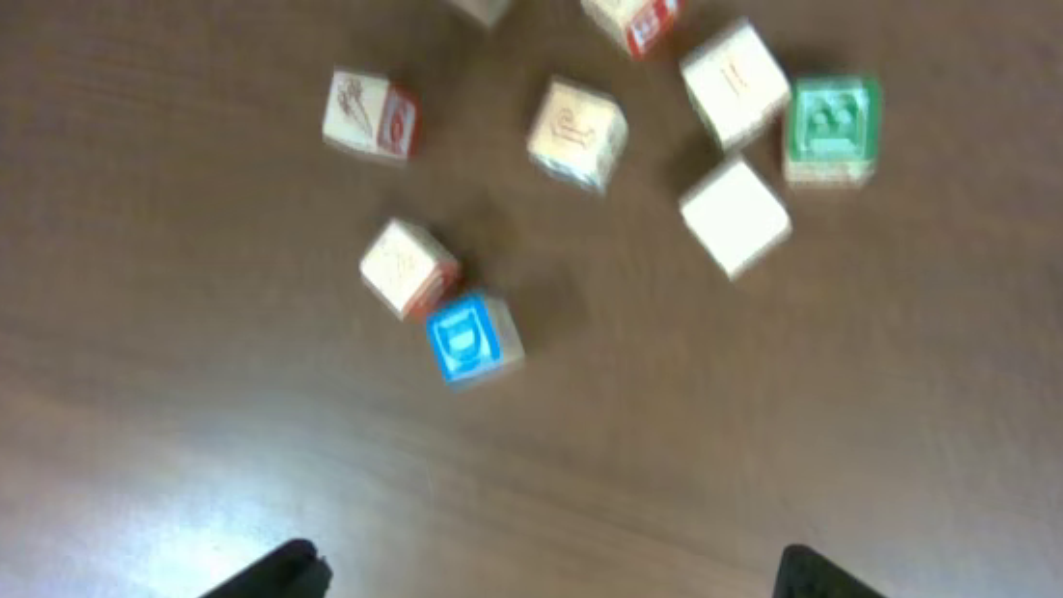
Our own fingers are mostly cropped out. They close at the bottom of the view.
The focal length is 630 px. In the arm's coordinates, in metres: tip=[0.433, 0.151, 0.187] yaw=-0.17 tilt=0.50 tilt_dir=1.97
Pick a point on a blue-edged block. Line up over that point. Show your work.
Blue-edged block: pixel (469, 328)
Where the gripper would land: (669, 417)
Gap right in the picture ≈ -0.084 m
Gap up in the picture ≈ 0.039 m
Picture right, in the arm's axes = (cos(yaw), sin(yaw)) = (cos(-0.17), sin(-0.17)) = (0.986, -0.169)
Picture up, in the arm's axes = (-sin(yaw), cos(yaw)) = (0.169, 0.986)
Move = gap right × picture right + gap up × picture up = -0.084 × (0.986, -0.169) + 0.039 × (0.169, 0.986) = (-0.076, 0.053) m
Target = tip + move = (0.433, 0.151) + (-0.076, 0.053) = (0.357, 0.204) m
Length of the move = √((-0.076)² + 0.053²) = 0.093 m
Lined up already (within 0.02 m)? 0.093 ≥ 0.02, so no
